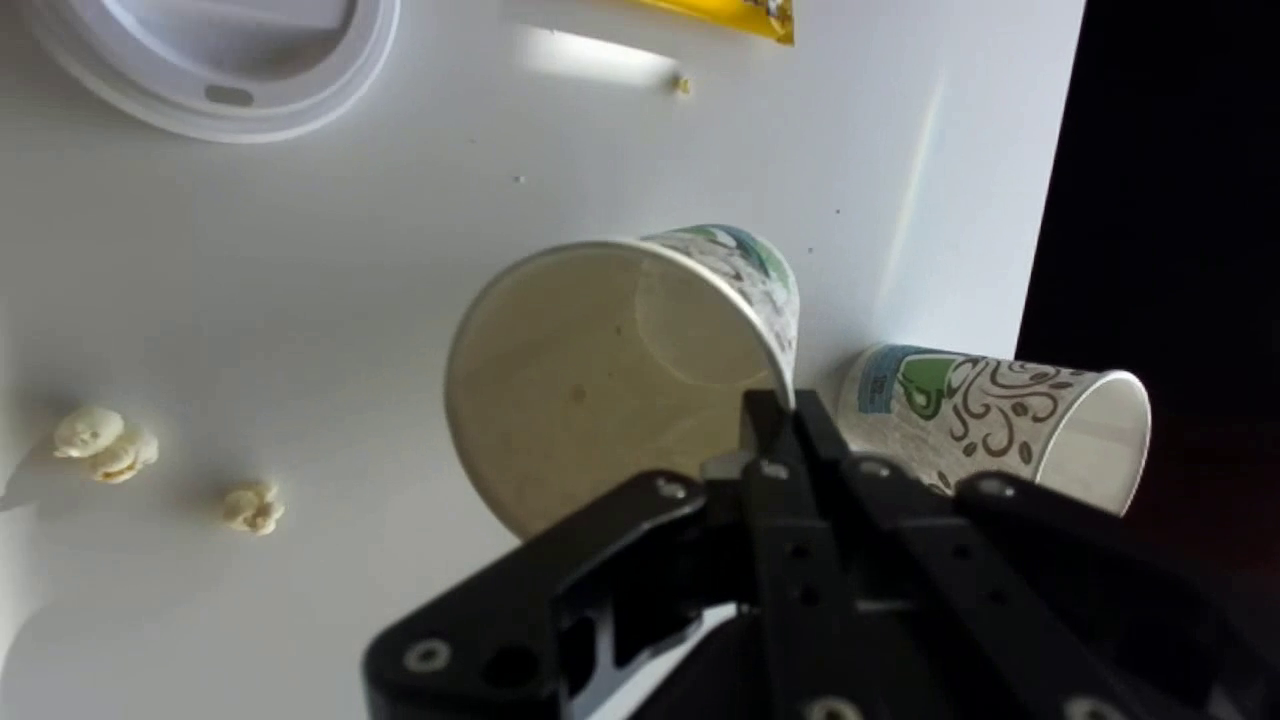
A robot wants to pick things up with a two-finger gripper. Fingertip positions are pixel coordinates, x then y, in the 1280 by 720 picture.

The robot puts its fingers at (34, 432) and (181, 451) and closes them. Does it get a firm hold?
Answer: No

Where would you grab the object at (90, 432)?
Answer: [[50, 377], [152, 502]]

